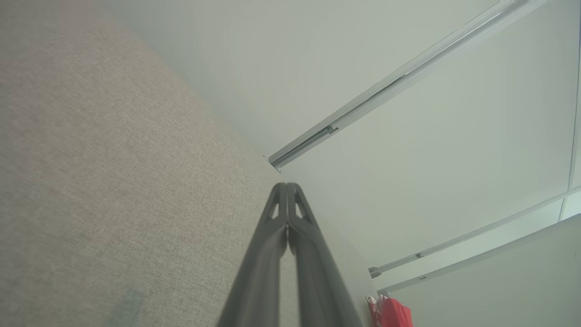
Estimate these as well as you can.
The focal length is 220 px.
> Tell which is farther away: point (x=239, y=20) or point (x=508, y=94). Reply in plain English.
I'd go with point (x=508, y=94).
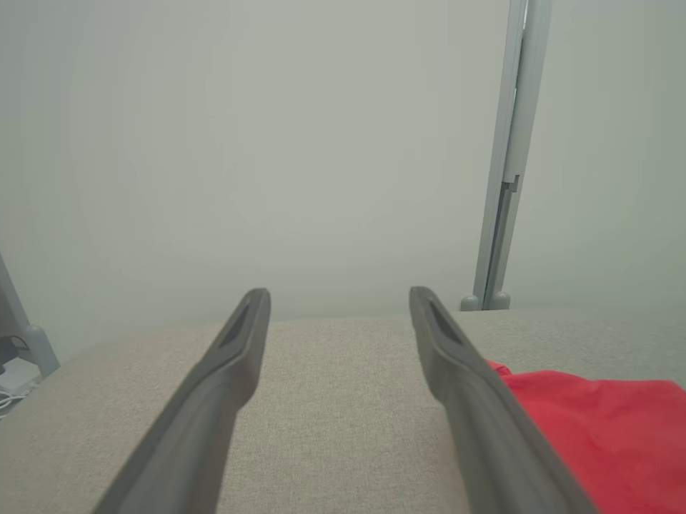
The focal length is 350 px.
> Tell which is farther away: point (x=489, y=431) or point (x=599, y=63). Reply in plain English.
I'd go with point (x=599, y=63).
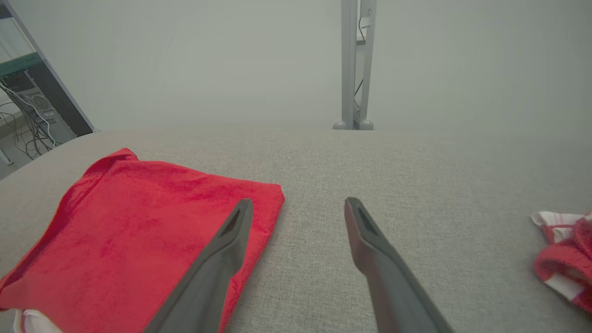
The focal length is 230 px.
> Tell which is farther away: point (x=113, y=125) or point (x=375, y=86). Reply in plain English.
I'd go with point (x=113, y=125).
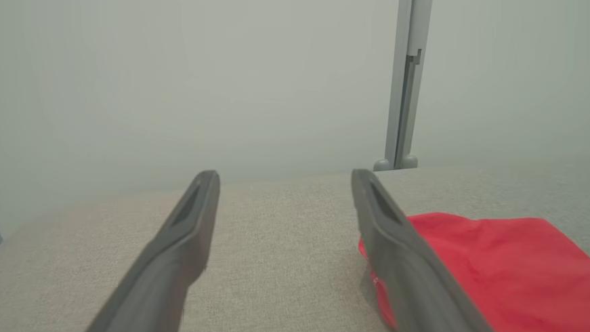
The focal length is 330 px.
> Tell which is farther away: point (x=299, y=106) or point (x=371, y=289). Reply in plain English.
I'd go with point (x=299, y=106).
